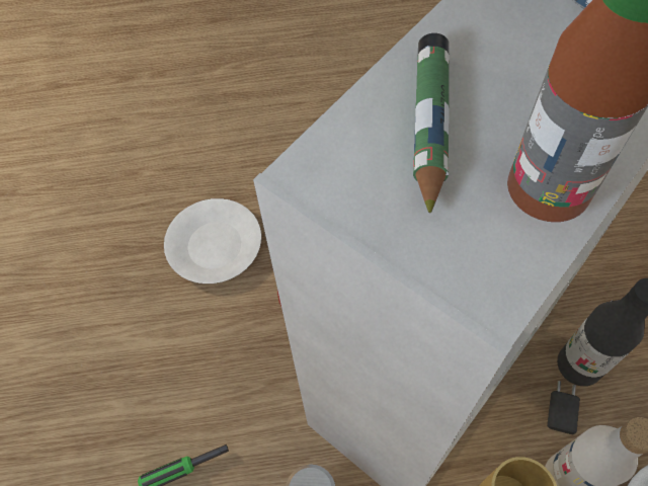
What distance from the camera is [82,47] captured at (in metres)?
1.189

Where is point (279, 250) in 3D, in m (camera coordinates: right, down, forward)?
(-0.028, 0.005, 0.417)

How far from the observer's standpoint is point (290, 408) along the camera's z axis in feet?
2.807

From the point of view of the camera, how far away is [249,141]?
1072 mm

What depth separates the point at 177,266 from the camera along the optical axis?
0.943 meters

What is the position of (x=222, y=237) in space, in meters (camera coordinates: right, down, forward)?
(-0.152, -0.008, 0.980)

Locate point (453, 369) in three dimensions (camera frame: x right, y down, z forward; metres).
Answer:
(0.072, 0.070, 0.364)

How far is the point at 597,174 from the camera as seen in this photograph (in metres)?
0.307

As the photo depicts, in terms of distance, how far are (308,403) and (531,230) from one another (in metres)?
0.454

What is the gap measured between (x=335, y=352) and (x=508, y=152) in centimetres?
21.6

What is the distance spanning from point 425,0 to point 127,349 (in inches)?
32.24

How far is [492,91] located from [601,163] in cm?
10.6

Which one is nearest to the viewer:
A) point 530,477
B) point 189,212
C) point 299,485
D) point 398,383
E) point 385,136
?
point 385,136

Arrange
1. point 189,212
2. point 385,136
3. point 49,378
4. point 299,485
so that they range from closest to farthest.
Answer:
point 385,136 → point 299,485 → point 49,378 → point 189,212

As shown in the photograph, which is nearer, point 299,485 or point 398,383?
point 398,383

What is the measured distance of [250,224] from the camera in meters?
0.976

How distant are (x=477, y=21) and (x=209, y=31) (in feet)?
2.874

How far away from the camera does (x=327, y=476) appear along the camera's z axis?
68.5 cm

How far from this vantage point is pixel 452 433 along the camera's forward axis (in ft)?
1.484

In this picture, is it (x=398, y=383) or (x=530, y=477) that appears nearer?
(x=398, y=383)

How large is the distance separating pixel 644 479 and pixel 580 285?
266 millimetres

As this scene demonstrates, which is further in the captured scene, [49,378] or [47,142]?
[47,142]

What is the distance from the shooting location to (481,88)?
0.387m
